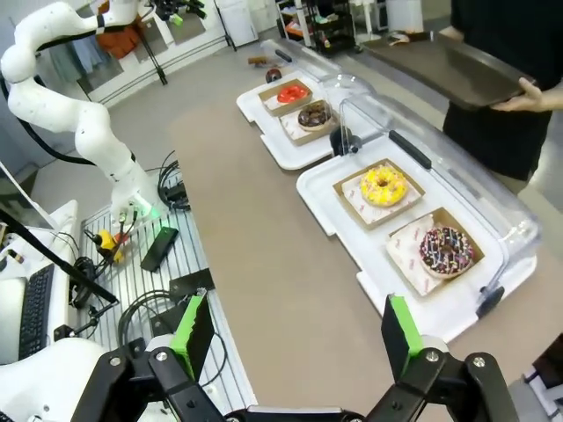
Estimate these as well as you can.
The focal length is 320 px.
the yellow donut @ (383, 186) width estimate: 93mm
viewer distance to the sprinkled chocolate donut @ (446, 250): 485mm
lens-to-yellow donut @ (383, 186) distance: 636mm
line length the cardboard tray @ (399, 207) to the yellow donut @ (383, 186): 58mm
